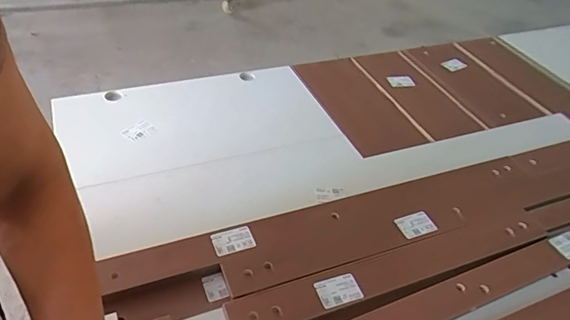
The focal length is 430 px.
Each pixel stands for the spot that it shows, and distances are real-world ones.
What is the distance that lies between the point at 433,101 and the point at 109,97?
0.745 m

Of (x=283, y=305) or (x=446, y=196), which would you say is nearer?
(x=283, y=305)

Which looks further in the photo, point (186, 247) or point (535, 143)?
point (535, 143)

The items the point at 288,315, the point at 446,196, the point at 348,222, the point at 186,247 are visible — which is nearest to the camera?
the point at 288,315

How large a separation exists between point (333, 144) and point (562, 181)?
0.445m

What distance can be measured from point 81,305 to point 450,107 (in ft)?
3.055

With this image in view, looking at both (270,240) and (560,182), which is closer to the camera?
(270,240)

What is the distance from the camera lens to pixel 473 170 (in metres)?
0.843

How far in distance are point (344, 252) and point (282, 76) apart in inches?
20.74

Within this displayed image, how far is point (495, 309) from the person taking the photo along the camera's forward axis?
2.015ft

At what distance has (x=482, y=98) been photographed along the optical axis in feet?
3.492

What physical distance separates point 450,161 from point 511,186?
0.118 m

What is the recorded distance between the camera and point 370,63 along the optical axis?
1110mm

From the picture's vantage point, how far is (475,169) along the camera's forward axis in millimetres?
847

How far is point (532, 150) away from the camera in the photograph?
917 millimetres

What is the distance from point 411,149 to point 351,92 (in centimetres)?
26.3

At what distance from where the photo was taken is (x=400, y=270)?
0.635 metres

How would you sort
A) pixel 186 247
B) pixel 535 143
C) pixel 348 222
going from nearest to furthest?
pixel 186 247
pixel 348 222
pixel 535 143

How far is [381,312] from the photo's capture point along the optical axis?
587mm

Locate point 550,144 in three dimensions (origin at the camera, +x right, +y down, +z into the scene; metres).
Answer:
(0.577, -0.033, 0.956)

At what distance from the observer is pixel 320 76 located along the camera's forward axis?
3.786ft

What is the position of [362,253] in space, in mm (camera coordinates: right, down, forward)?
(118, 142, 649)

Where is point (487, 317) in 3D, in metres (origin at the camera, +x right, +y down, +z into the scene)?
(0.284, 0.221, 0.604)
